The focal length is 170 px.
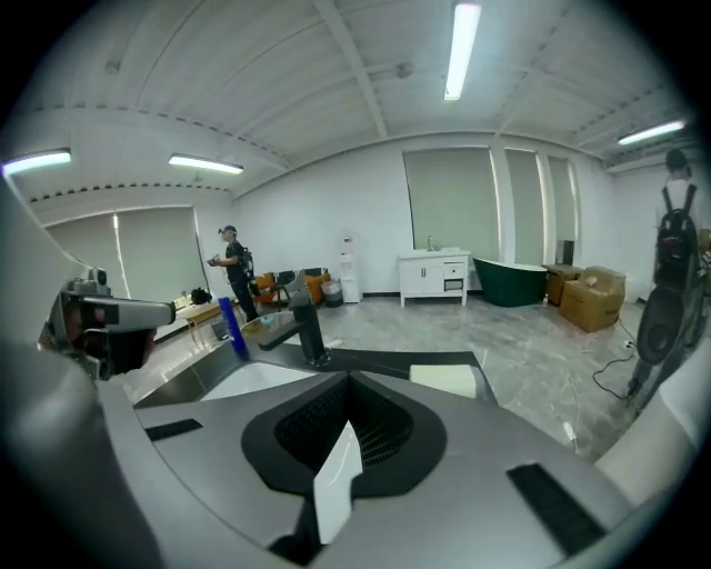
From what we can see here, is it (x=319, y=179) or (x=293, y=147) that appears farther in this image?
(x=319, y=179)

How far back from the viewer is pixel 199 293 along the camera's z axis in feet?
9.235

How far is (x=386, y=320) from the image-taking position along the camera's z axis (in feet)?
7.044

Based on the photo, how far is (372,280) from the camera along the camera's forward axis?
3.005 m

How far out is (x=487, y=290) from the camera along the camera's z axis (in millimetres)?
2054

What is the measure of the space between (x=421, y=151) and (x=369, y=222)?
1504 millimetres

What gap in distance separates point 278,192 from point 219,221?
5.367 ft

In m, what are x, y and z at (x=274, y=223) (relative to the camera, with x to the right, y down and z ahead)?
(-1.669, -1.390, 3.260)

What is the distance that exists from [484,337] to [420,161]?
269.8 centimetres

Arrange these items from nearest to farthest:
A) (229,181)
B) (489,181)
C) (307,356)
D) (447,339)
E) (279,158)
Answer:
(307,356) < (447,339) < (489,181) < (279,158) < (229,181)

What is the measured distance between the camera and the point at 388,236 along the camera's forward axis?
8.904 feet

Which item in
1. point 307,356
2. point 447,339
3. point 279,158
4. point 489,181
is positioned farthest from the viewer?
point 279,158

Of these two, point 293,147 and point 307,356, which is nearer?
point 307,356

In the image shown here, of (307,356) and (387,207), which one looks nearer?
(307,356)

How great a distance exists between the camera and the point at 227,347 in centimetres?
49.8

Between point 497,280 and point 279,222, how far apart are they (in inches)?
155.54

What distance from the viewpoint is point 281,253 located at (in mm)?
3417

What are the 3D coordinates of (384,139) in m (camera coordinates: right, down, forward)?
(0.492, -2.317, 2.066)

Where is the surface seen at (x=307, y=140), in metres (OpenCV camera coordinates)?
(-0.739, -2.390, 2.127)

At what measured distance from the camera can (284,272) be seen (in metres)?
3.442

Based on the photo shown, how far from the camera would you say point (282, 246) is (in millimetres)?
3351

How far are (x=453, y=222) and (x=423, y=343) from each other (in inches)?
79.41

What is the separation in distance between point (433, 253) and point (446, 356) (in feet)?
6.723
